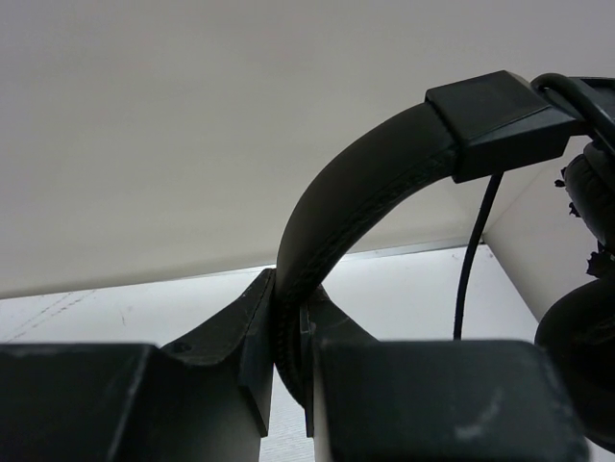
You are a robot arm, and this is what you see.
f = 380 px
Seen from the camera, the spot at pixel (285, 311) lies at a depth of 0.108 m.
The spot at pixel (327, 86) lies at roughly 0.471 m from the camera.
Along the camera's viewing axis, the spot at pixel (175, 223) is 0.589 m out.
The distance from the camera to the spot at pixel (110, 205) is 0.522 m.
